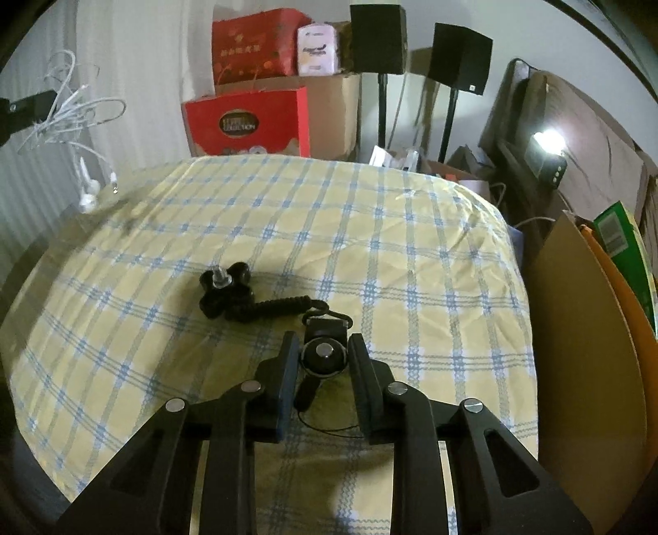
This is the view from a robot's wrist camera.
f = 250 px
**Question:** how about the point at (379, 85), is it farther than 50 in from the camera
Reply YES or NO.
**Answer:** NO.

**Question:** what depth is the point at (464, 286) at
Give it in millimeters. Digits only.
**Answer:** 163

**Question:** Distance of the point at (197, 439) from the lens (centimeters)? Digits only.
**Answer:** 6.1

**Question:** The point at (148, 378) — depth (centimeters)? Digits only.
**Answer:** 11.7

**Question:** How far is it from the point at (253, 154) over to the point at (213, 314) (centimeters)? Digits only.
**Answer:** 25.4

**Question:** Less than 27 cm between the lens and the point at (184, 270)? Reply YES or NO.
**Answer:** YES.

